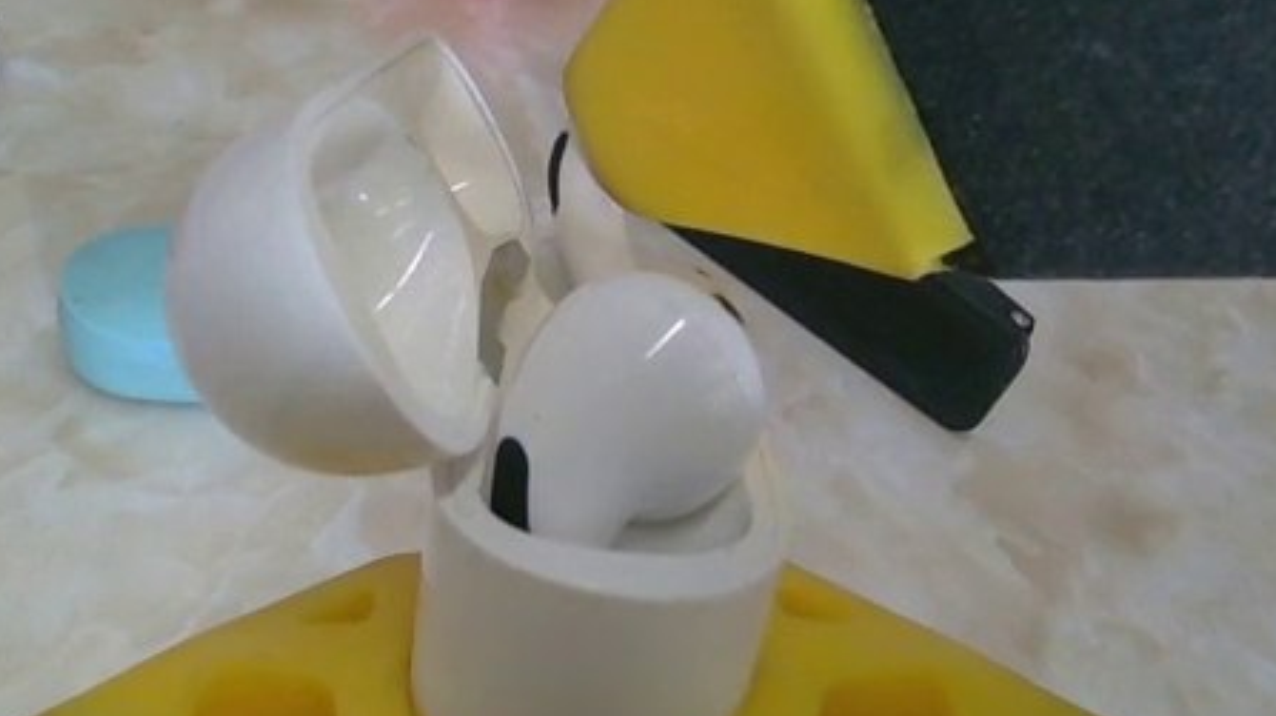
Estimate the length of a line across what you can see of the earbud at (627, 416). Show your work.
Actual size ~ 1.4 cm
Endpoints: (517, 368), (742, 466)
Size in pixels = sqrt((742 - 517)**2 + (466 - 368)**2) = 245 px
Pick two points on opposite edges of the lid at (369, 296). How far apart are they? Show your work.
Actual size ~ 2.0 cm
Endpoints: (270, 125), (460, 454)
Size in pixels = sqrt((460 - 270)**2 + (454 - 125)**2) = 380 px
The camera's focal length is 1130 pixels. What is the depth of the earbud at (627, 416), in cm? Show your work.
Distance = focal length * actual size / size in pixels = 1130 * 1.4 / 245 = 6.5 cm
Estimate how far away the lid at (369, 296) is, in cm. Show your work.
Distance = focal length * actual size / size in pixels = 1130 * 2.0 / 380 = 5.9 cm
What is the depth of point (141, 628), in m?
0.220
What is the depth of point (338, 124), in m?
0.066
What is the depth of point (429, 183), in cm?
7.7
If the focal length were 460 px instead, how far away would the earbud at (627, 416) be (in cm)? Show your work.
Distance = focal length * actual size / size in pixels = 460 * 1.4 / 245 = 2.6 cm
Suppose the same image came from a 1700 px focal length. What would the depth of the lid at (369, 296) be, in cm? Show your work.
Distance = focal length * actual size / size in pixels = 1700 * 2.0 / 380 = 8.9 cm
